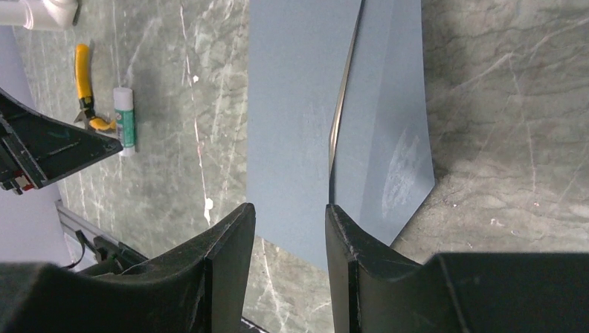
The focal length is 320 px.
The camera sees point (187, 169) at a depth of 34.9 centimeters.
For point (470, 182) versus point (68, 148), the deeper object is point (68, 148).
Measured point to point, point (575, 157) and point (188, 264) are 17.1 centimeters apart.
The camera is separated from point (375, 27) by 18.6 centimeters.
